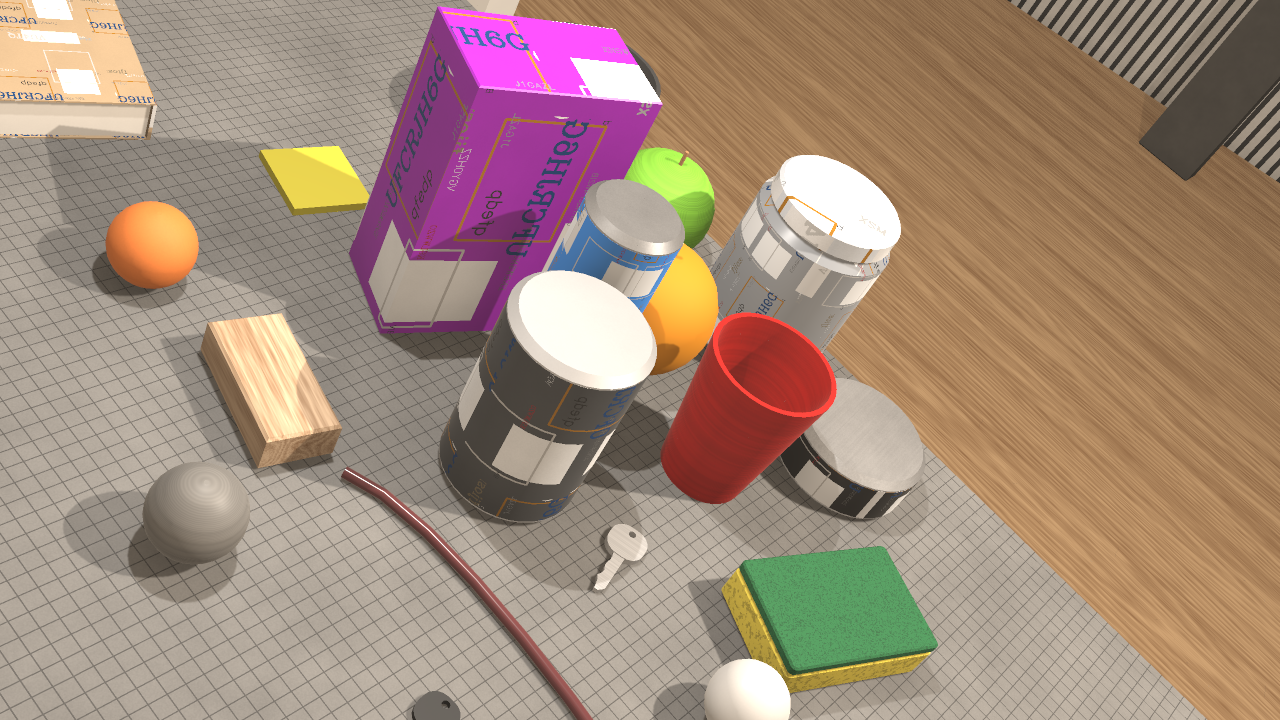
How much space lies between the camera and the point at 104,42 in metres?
0.710

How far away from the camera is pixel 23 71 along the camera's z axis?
0.668m

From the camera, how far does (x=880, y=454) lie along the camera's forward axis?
28.74 inches

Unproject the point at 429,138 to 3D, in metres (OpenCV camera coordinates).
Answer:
(-0.102, -0.108, 0.621)

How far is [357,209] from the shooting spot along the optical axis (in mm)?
741

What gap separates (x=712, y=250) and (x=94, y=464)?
43.6 centimetres

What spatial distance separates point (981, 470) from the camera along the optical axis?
2267 millimetres

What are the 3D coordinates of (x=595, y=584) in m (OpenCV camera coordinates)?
(-0.022, 0.109, 0.622)

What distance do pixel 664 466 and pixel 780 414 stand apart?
0.093 meters

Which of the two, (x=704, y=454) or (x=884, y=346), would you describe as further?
(x=884, y=346)

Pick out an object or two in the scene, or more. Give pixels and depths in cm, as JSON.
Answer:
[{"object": "sponge", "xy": [828, 617], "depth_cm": 63.7}, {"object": "ball", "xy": [196, 513], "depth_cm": 51.6}]

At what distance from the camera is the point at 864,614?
649 millimetres

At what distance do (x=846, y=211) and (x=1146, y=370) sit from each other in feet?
7.383

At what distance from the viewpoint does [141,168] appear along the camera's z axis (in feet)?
2.270

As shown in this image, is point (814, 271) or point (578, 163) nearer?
point (578, 163)

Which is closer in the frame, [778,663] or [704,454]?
[778,663]

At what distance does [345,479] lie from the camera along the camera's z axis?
604 mm

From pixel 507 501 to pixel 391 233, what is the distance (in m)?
0.156
